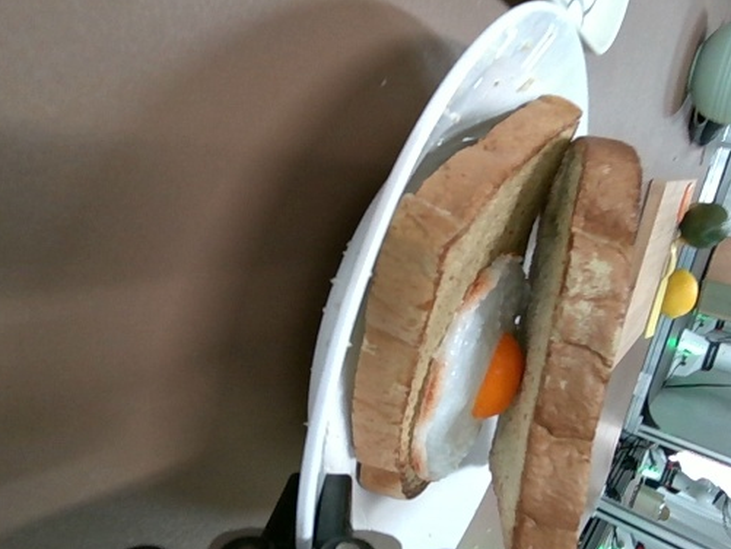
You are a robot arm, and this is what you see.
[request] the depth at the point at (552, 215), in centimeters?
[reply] I'd estimate 18.3 centimeters.
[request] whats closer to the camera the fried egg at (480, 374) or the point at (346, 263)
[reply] The point at (346, 263) is closest.
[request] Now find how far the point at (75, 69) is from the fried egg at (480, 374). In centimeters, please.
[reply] Close to 13.5 centimeters.
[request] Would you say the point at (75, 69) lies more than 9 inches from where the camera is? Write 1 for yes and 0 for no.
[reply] 0
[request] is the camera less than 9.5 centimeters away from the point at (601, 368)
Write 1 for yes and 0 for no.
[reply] 0
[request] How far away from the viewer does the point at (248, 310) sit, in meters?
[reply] That's 0.149 meters.
